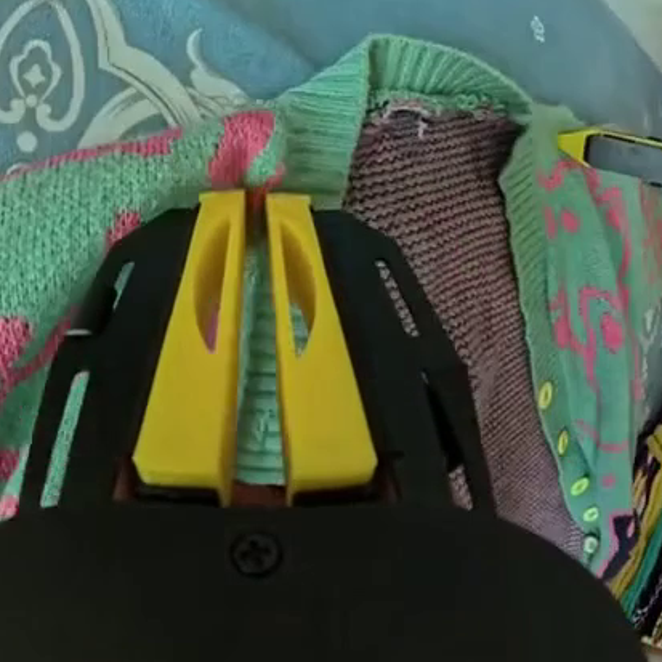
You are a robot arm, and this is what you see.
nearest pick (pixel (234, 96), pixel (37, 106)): Pixel (37, 106).
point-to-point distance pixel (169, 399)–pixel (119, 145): 10.9cm.
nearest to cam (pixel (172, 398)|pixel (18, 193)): Pixel (172, 398).
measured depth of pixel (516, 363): 32.2cm.
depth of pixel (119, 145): 13.7cm.
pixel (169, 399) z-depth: 7.3cm.
